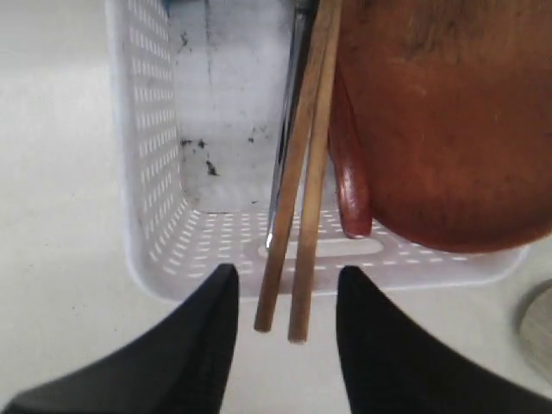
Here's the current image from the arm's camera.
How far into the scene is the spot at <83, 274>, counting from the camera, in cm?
23.5 cm
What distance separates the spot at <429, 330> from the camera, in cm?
26.4 cm
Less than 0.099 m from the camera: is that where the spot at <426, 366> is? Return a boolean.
true
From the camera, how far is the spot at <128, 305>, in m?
0.240 m
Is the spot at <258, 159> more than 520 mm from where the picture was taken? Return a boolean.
false
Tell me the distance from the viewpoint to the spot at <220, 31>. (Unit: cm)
22.3 cm
